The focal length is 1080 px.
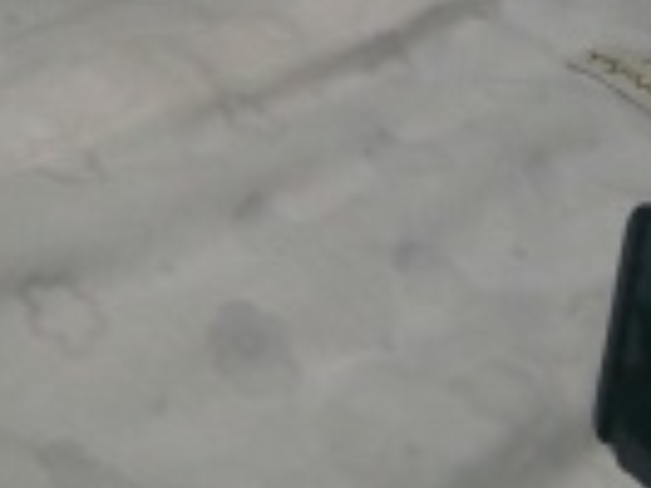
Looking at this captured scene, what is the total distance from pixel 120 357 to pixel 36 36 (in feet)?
0.27

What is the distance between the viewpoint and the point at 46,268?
180mm

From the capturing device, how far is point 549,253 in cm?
23.1

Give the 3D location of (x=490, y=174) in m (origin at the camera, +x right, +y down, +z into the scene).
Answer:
(0.033, -0.015, 0.241)

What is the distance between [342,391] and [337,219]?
4.1 cm

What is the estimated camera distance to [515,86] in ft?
0.88

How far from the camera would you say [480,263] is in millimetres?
221

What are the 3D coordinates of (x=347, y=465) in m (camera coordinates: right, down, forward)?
(0.003, 0.035, 0.178)

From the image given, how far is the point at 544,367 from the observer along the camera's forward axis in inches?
8.20

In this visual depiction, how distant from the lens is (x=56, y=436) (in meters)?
0.16

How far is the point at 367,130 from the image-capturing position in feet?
0.78

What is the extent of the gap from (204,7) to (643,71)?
0.11 meters

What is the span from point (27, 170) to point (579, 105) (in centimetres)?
13.8

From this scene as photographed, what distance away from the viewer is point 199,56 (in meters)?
0.23

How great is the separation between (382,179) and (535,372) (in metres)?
0.05

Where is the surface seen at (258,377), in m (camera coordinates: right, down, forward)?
(-0.012, 0.022, 0.184)

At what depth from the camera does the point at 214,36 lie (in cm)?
24.0
